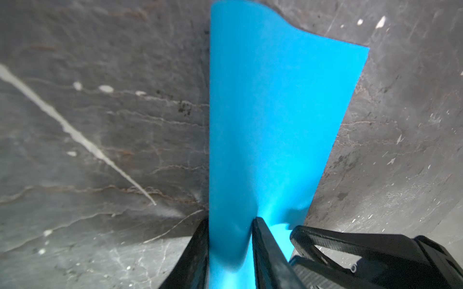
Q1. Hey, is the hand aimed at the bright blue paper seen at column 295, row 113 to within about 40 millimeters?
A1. no

